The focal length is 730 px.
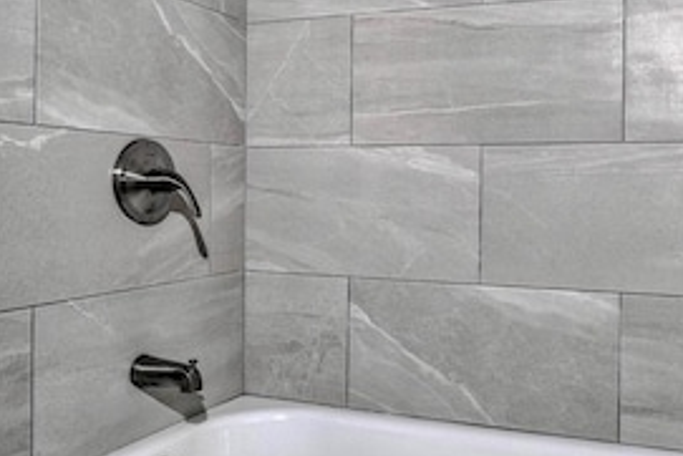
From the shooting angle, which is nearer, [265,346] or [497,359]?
[497,359]

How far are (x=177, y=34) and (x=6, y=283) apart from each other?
2.15 ft

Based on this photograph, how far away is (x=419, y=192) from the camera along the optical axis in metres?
1.68

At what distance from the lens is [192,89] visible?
1705mm

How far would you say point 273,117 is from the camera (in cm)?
186

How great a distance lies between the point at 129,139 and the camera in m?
1.55

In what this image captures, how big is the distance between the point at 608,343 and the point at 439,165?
1.76 feet

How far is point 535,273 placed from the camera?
1.56 m

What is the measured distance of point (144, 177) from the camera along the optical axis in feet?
5.07

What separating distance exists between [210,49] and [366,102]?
387 millimetres

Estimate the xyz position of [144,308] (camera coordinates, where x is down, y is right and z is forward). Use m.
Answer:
(0.17, -0.40, 1.62)

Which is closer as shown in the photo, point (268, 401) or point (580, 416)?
point (580, 416)

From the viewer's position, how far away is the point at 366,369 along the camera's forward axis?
5.80 feet

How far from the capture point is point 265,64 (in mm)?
1859

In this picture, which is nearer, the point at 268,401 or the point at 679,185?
the point at 679,185

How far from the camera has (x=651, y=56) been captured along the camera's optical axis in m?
1.42

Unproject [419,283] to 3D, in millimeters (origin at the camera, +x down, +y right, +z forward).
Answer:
(126, 189, 1693)

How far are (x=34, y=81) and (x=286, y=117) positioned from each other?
64 cm

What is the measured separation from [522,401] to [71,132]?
1069 millimetres

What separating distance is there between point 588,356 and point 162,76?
109cm

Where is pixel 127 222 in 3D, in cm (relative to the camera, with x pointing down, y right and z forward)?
(-1, -43, 156)
